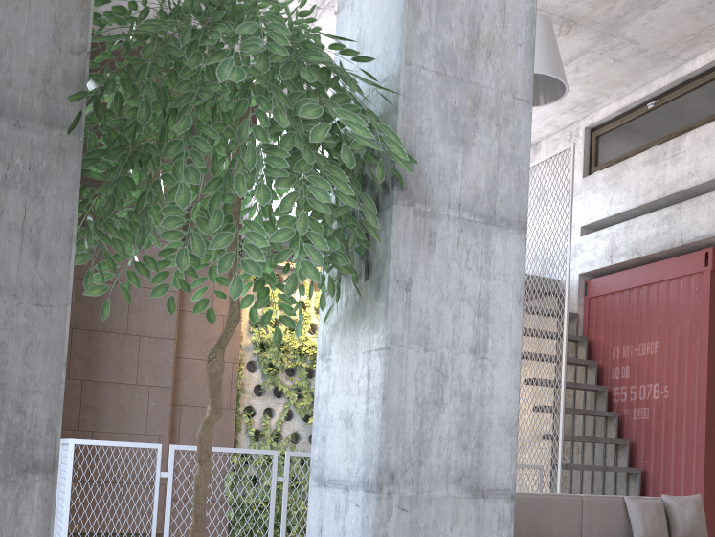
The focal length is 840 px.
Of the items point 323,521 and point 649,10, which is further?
point 649,10

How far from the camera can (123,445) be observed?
6.55m

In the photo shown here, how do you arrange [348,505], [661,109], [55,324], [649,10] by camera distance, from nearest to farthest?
[55,324] < [348,505] < [649,10] < [661,109]

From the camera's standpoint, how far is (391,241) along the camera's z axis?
2155mm

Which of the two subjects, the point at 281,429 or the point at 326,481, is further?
the point at 281,429

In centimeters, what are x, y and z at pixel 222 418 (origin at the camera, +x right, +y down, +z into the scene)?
(-146, 161, 900)

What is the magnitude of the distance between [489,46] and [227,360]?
23.6 ft

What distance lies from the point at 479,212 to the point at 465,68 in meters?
0.38

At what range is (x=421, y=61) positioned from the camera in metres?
2.28

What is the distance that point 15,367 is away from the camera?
1744 millimetres

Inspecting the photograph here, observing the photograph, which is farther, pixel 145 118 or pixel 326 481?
pixel 326 481

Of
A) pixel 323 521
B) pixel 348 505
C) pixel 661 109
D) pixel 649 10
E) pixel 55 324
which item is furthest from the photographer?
pixel 661 109

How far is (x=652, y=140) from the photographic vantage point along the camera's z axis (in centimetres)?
917

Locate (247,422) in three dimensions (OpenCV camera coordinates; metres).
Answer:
(-1.21, 1.68, 9.13)

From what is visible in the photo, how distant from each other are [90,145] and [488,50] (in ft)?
3.49

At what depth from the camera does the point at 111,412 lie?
27.7 feet

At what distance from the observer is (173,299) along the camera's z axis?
7.95ft

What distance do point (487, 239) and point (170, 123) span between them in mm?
954

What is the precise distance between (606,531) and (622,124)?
17.6ft

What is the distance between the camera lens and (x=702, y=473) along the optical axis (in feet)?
25.0

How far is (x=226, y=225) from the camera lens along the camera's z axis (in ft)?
6.30

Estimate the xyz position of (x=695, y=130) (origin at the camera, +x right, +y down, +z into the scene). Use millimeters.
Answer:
(3331, -1344, 8464)

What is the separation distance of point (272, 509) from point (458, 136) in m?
5.29
